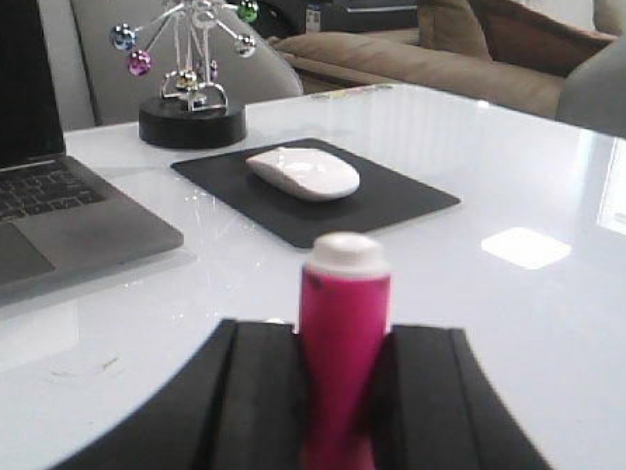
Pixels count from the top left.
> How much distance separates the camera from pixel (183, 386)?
9.4 cm.
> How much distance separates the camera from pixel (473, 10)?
152.6 cm.
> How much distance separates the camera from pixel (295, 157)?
57.9 cm.
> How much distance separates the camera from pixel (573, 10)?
201.9 cm.
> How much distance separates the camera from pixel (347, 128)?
75.6 cm.
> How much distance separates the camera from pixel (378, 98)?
88.4 cm.
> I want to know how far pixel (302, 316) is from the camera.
11.2 cm.
